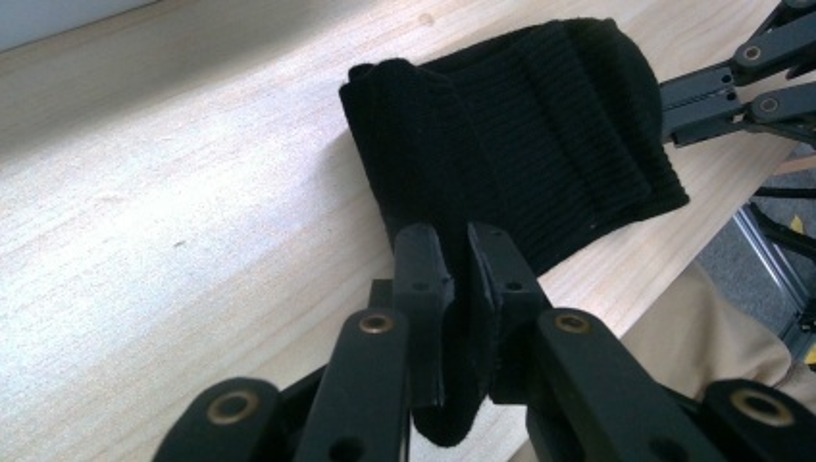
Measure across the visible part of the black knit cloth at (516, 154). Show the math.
Physical span ≈ 8.6 cm
Edges: (485, 42), (549, 268)
Span in the image = √((549 − 485)² + (268 − 42)²) = 235 px
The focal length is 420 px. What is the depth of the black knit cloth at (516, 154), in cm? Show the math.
Depth = focal length × physical span / span in the image = 420 × 8.6 / 235 = 15.4 cm
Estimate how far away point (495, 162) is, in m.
0.135
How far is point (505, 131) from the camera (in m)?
0.141
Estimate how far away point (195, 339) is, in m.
0.123
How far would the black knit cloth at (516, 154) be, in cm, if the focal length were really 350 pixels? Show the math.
Depth = focal length × physical span / span in the image = 350 × 8.6 / 235 = 12.8 cm
